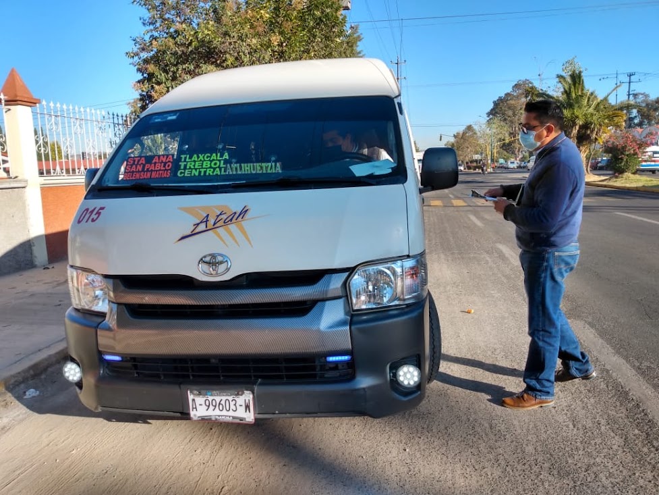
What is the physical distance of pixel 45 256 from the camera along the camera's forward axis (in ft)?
28.5

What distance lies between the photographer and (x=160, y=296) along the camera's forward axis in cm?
269

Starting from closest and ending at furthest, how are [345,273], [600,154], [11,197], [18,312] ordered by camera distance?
[345,273], [18,312], [11,197], [600,154]

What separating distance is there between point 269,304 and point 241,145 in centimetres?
128

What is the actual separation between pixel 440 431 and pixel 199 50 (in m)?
9.15

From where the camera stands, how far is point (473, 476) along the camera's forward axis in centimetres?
278

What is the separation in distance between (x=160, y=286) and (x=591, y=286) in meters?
5.71

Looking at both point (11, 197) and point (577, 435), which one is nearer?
point (577, 435)

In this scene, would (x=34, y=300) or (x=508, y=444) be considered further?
(x=34, y=300)

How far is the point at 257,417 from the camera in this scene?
268 centimetres

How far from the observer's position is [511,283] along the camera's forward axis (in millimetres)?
7078

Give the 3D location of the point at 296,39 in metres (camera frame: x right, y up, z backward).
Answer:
(-0.68, 4.30, -11.08)

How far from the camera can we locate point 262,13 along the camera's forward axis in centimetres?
1040

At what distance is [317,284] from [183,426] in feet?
5.11

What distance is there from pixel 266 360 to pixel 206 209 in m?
0.85

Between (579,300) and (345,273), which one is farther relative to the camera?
(579,300)

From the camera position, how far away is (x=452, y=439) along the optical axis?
3150mm

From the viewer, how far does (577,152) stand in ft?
10.9

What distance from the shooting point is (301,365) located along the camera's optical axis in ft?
8.67

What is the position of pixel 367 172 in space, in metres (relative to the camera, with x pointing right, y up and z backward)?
(0.23, 0.44, -3.17)

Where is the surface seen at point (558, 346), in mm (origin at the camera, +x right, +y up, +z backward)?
(1495, -646, -3488)

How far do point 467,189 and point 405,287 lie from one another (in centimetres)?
2789

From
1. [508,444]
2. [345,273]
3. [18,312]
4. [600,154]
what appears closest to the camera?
[345,273]
